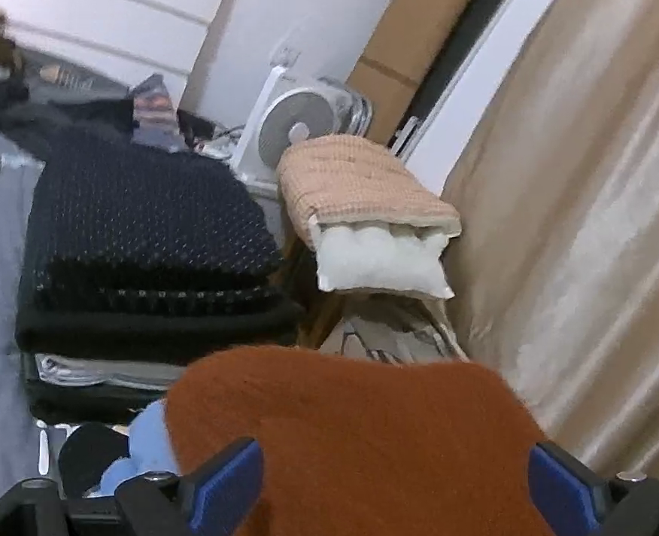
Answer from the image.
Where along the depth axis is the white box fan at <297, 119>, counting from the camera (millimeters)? The depth is 1516 millimeters.
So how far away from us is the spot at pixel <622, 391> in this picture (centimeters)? Depth: 92.7 centimeters.
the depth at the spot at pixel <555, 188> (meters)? Approximately 1.103 meters.
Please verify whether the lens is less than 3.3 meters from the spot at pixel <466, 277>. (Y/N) Y
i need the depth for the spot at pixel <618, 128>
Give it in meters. Around 0.979 meters.
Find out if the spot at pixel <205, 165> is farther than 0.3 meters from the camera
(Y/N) Y
